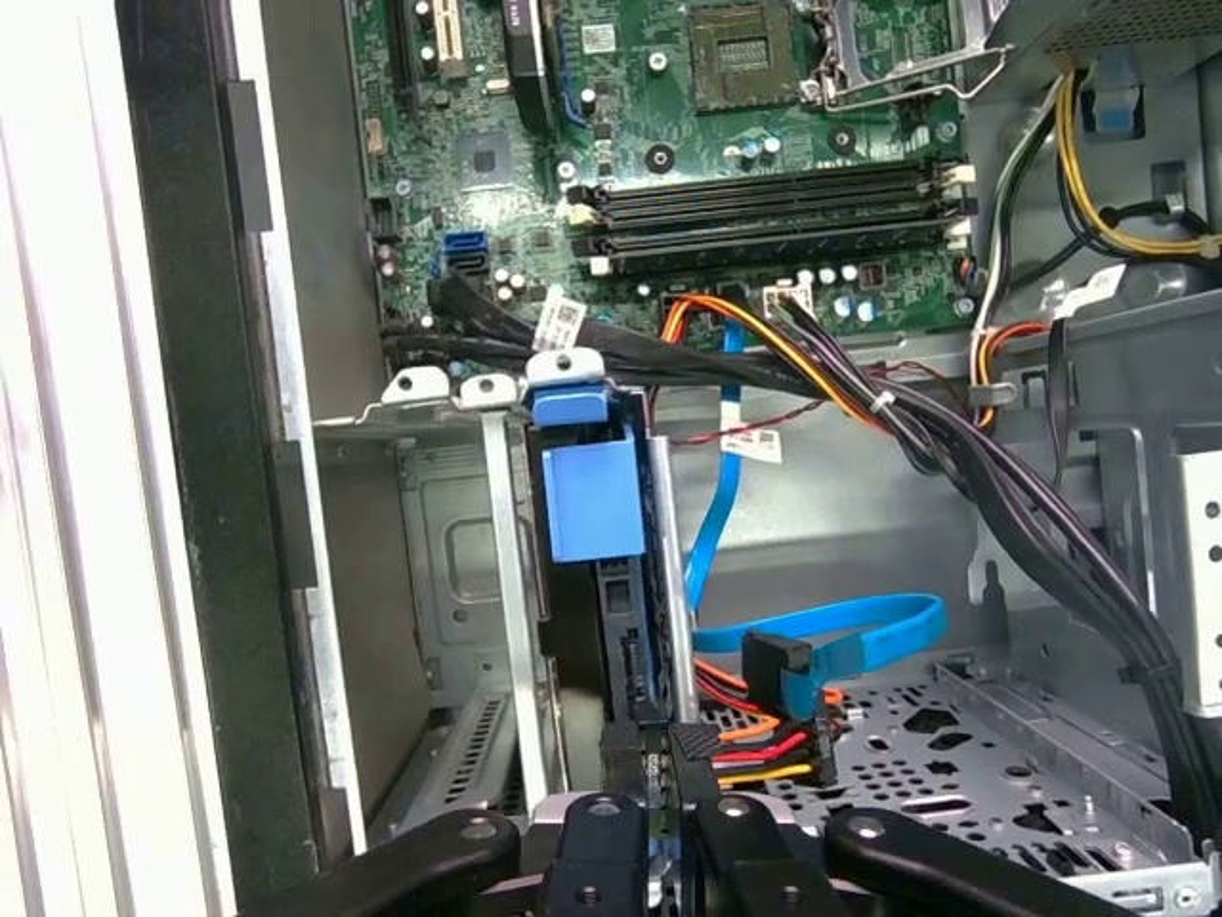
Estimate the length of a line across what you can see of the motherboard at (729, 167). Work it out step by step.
Physical size ≈ 24.0 cm
Opposite edges: (365, 167), (965, 167)
Size in the image = 965 − 365 = 600 px
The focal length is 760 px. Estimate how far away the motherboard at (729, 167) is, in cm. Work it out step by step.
Distance = focal length × physical size ÷ size in the image = 760 × 24.0 ÷ 600 = 30.4 cm
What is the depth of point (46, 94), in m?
0.33
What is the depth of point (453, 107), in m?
0.31
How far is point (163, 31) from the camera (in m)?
0.15
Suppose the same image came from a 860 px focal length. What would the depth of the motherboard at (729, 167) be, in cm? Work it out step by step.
Distance = focal length × physical size ÷ size in the image = 860 × 24.0 ÷ 600 = 34.4 cm
